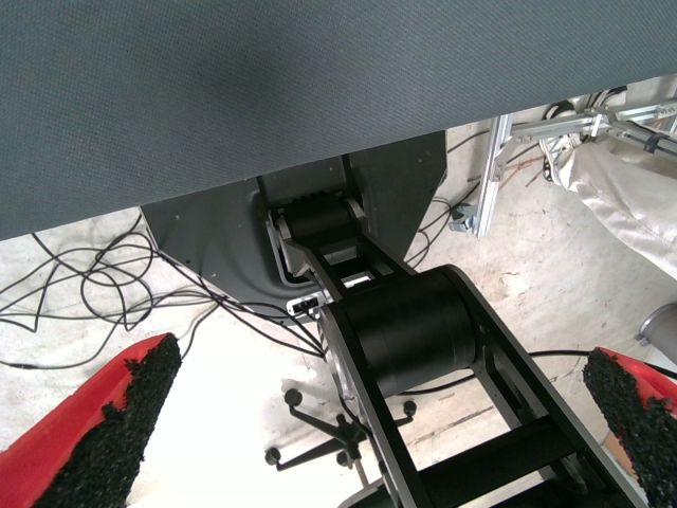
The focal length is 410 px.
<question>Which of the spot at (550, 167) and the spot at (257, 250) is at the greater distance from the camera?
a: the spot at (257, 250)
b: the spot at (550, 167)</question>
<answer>b</answer>
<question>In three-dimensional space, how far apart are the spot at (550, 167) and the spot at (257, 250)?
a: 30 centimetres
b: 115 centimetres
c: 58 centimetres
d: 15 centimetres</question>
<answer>b</answer>
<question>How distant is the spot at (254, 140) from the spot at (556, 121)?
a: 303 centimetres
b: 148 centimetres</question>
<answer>b</answer>
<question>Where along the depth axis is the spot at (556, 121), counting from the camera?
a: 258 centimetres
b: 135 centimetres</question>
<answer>b</answer>
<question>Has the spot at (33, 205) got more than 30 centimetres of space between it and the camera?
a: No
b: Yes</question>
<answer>a</answer>
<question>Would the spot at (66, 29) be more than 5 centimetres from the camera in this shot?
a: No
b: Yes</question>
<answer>b</answer>
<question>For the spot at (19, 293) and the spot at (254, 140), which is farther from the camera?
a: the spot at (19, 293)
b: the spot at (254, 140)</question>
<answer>a</answer>
